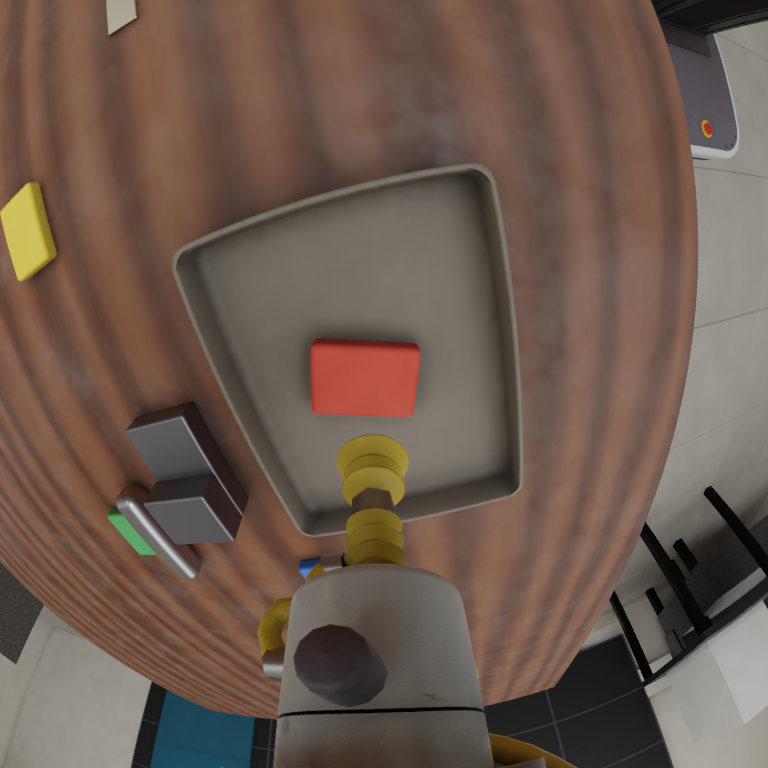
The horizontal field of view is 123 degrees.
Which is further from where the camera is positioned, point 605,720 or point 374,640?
point 605,720

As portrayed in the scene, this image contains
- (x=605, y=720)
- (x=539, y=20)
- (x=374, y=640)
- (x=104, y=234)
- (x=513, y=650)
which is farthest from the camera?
(x=605, y=720)

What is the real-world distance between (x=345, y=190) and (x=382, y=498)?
4.30 inches

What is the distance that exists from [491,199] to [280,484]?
0.180 meters

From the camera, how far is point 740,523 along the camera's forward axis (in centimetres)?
116.0

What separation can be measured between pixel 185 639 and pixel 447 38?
0.660 metres

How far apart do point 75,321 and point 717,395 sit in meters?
1.990

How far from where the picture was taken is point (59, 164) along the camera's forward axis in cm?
11.6

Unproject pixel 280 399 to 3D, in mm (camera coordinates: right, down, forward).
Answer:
(-56, 8, 188)

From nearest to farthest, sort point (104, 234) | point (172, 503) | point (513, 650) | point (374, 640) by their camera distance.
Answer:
point (374, 640)
point (104, 234)
point (172, 503)
point (513, 650)

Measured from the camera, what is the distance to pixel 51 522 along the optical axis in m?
0.251

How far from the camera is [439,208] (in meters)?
0.147

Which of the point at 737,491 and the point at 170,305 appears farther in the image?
the point at 737,491

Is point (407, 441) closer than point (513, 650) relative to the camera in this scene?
Yes

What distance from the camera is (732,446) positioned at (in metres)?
1.325

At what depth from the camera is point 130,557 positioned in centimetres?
26.8

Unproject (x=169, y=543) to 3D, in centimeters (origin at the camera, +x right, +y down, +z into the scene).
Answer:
(-16.6, 12.4, 22.5)

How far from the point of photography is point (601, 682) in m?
1.590

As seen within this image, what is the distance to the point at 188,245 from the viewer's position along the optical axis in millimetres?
127

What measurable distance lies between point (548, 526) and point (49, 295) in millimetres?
399

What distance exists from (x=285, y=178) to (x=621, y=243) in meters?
0.176

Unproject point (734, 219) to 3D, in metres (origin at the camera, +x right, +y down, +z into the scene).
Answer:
(1.328, -0.623, 0.788)

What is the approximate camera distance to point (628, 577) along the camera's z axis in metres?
1.820
